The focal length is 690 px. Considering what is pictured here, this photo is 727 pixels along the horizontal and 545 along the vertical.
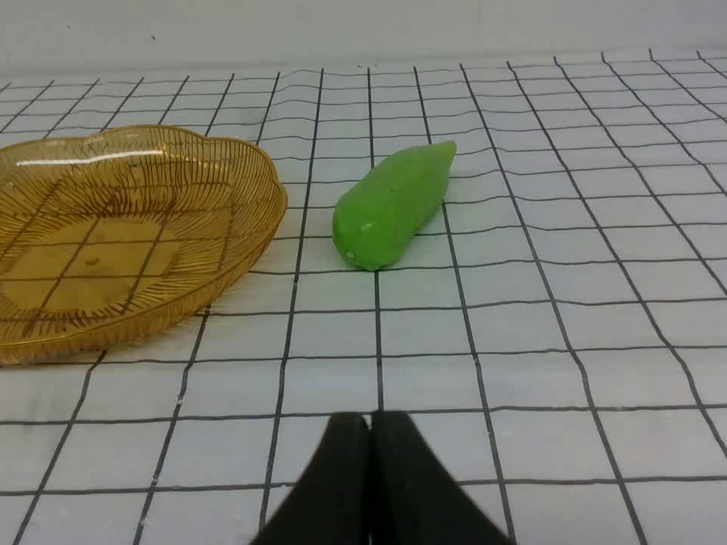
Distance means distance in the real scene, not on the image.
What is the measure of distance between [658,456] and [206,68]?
621 millimetres

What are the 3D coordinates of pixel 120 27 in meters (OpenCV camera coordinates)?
(-0.256, -0.258, 0.727)

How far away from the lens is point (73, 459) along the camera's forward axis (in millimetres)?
300

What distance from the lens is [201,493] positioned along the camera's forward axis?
0.28 meters

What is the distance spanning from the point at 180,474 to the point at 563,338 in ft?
0.66

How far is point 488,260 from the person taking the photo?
424 millimetres

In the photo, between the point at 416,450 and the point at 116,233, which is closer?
the point at 416,450

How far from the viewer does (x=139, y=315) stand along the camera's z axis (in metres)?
0.34

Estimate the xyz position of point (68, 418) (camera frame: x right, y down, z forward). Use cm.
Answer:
(-13.9, 6.9, 32.1)

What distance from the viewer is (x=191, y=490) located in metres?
0.28

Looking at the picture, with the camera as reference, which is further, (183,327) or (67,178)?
(67,178)

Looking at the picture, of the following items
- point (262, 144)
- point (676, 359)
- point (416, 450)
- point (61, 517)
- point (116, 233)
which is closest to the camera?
point (416, 450)

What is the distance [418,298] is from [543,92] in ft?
1.16

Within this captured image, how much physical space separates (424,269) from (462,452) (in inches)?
5.59

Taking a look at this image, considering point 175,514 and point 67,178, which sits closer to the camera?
point 175,514

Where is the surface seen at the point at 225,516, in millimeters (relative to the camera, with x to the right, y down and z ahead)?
(-55, 98, 274)

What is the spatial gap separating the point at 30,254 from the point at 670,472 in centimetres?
38.4

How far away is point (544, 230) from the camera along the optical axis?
45.1cm

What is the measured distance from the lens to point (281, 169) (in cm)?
53.7

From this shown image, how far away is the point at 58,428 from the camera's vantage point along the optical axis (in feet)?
1.03

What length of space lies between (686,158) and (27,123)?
1.872 feet

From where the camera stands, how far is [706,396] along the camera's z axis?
1.066 feet

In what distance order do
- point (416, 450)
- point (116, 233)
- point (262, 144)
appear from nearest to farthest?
point (416, 450) → point (116, 233) → point (262, 144)
